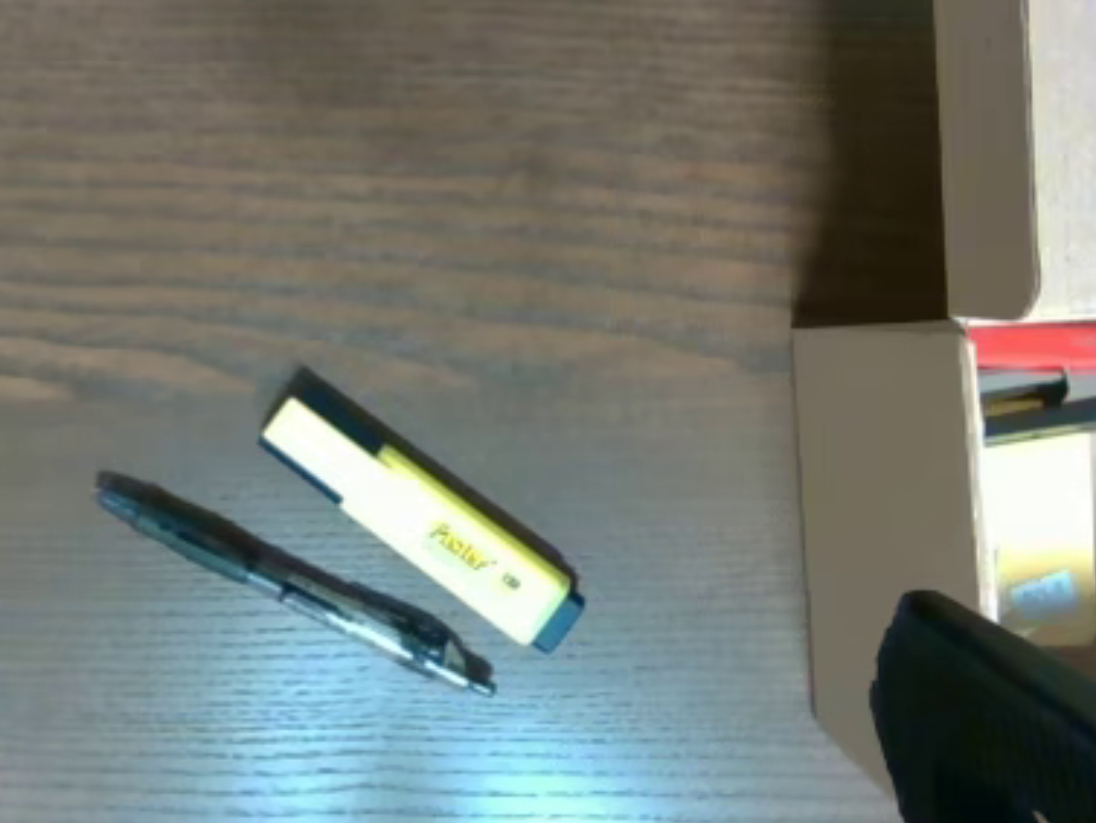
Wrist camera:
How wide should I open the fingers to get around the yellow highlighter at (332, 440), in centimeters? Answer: I'd estimate 2.7 centimeters.
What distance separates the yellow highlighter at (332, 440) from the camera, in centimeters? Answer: I'd estimate 29.7 centimeters.
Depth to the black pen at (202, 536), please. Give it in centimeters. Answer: The black pen at (202, 536) sits about 30.2 centimeters away.
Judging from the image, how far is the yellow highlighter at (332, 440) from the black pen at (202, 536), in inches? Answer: About 2.1 inches apart.
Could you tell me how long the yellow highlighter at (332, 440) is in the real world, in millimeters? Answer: I'd guess 116 millimeters.
